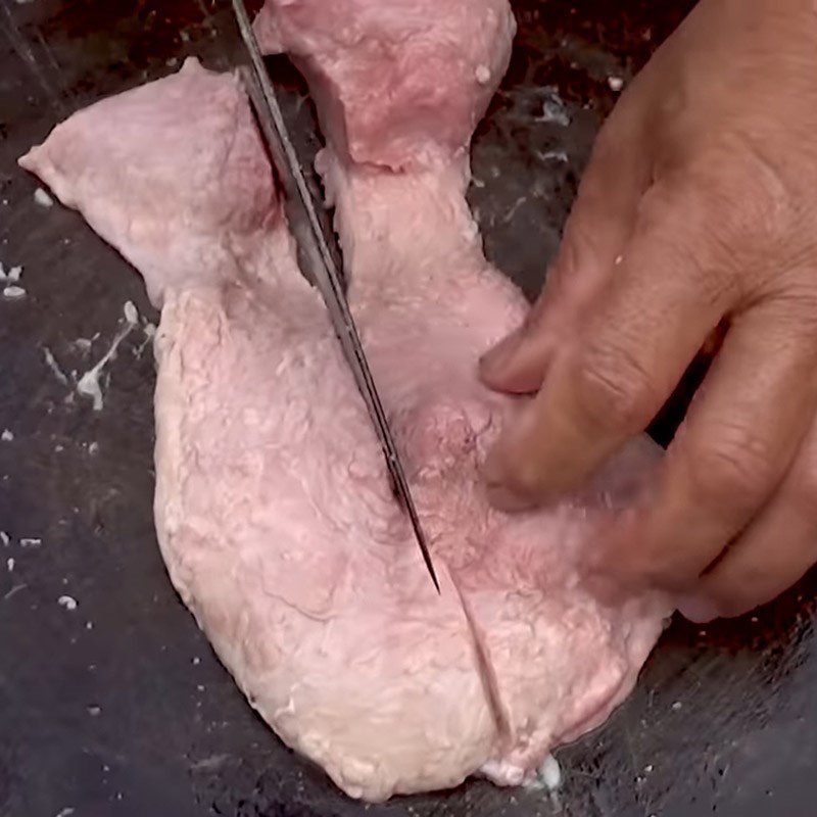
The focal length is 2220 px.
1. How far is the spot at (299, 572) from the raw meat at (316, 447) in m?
Approx. 0.027 metres.
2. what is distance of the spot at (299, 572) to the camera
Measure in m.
Approx. 0.434 metres.
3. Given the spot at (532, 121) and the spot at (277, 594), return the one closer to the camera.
The spot at (277, 594).
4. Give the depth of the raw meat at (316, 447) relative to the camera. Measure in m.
Approx. 0.444 metres.
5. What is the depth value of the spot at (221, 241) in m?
Approx. 0.476 metres.
